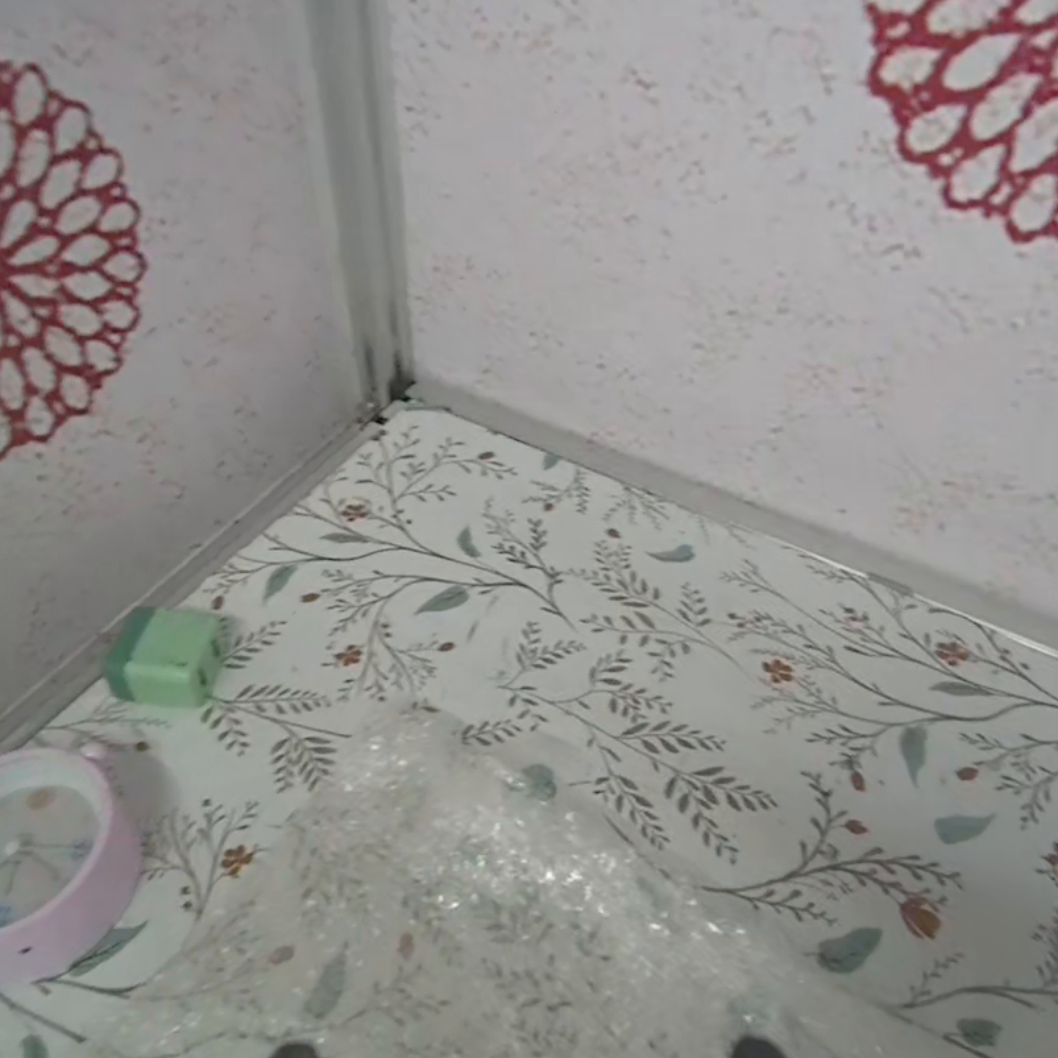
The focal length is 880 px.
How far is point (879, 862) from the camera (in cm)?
37.8
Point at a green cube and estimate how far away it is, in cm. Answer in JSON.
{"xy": [164, 658], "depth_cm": 42.5}
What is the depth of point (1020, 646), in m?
0.46
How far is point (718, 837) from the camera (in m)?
0.39
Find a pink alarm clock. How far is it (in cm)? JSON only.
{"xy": [13, 878], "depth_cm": 35.1}
